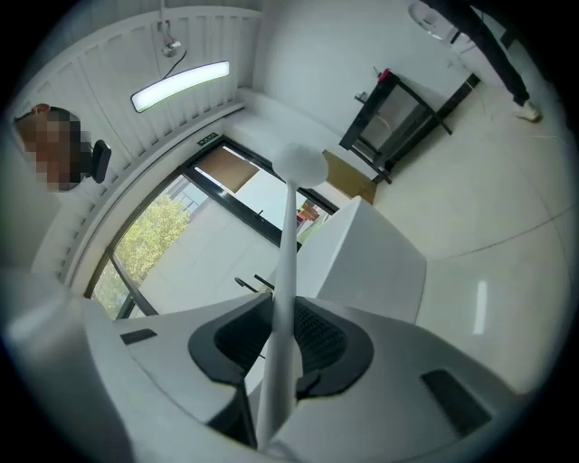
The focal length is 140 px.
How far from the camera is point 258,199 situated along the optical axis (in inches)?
71.48

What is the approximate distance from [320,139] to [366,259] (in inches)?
79.98

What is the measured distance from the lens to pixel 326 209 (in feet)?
6.639

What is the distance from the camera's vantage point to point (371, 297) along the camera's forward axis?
0.435 m

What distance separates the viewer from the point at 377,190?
69.99 inches

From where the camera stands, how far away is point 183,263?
136.9 centimetres

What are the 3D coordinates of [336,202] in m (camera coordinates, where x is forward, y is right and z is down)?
(1.924, 0.704, -0.381)

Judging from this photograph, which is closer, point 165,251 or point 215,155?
point 165,251

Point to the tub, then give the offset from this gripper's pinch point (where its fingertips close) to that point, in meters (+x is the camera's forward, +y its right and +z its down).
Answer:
(371, 258), offset (0.385, 0.340, 0.068)

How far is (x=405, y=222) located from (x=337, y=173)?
1.179 metres

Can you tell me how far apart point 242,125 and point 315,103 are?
3.812 ft

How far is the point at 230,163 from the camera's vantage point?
1.900 m

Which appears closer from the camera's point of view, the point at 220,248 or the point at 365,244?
the point at 365,244

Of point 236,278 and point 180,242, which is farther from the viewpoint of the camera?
point 180,242

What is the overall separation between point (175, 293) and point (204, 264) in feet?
1.657

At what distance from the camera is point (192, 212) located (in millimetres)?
1574

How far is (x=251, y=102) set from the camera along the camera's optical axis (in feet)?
6.034

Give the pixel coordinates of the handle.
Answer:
(282, 308)

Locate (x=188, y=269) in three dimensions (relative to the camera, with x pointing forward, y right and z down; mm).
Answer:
(1370, -1171, 484)
